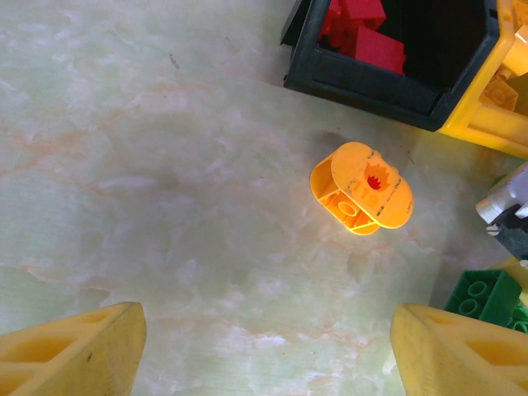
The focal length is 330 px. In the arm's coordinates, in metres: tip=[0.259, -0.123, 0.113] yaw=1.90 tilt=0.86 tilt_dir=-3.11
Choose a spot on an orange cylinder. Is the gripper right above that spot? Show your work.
Orange cylinder: pixel (363, 188)
Spot straight below the gripper: (211, 297)
Error right in the picture ≈ 0.084 m
Error up in the picture ≈ 0.065 m
Picture right, in the arm's axes = (cos(yaw), sin(yaw)) = (cos(1.90), sin(1.90)) = (-0.323, 0.946)
Picture up, in the arm's axes = (-sin(yaw), cos(yaw)) = (-0.946, -0.323)
Move = error right × picture right + error up × picture up = 0.084 × (-0.323, 0.946) + 0.065 × (-0.946, -0.323) = (-0.089, 0.058) m
Goal = tip + move = (0.259, -0.123) + (-0.089, 0.058) = (0.170, -0.065) m
Length of the move = √((-0.089)² + 0.058²) = 0.106 m
Lined up (within 0.02 m)? 0.106 ≥ 0.02, so no
